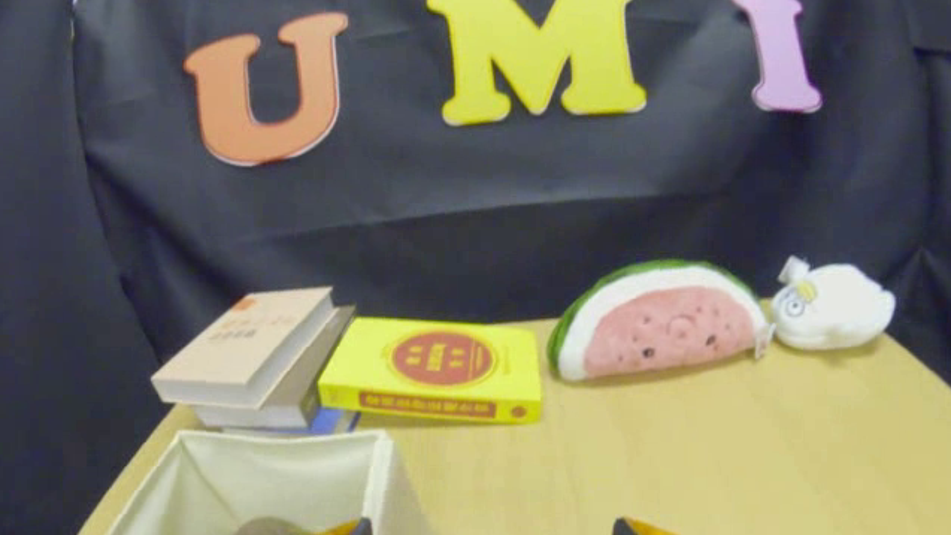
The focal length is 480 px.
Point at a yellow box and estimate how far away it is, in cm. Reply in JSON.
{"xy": [409, 368], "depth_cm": 57.3}
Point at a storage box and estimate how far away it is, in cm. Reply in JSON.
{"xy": [224, 480], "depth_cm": 32.2}
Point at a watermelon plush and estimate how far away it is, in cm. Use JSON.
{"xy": [668, 313], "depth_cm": 57.9}
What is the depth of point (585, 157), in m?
0.792
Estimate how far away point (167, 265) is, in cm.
82.5
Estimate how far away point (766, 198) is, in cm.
82.4
